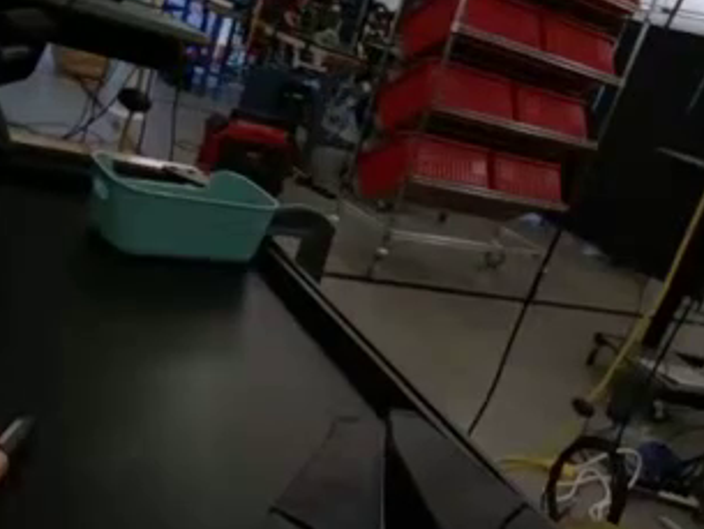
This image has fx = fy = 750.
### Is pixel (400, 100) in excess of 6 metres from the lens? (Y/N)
N

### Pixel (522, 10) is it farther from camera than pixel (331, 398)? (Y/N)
Y

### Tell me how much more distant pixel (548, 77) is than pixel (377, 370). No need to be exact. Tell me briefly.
It's 3.2 metres deeper.

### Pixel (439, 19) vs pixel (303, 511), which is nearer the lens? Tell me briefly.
Pixel (303, 511) sits closer.

